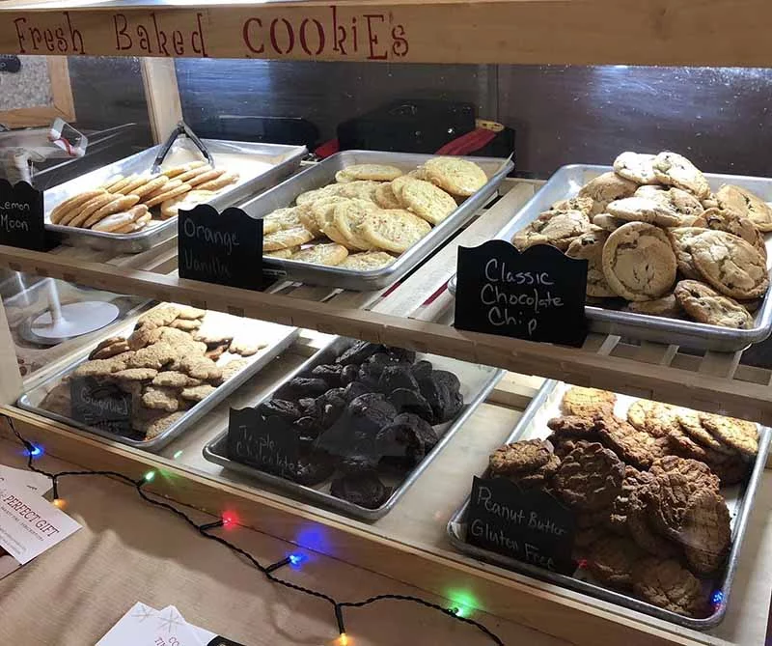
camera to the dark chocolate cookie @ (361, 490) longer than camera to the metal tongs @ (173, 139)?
Nope
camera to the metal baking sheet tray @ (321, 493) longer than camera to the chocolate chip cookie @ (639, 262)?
Yep
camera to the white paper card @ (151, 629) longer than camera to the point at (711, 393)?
Yep
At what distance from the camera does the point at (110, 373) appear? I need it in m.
1.781
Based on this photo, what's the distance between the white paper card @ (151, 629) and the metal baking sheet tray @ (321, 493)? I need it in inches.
10.3
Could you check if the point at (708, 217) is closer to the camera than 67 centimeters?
Nope
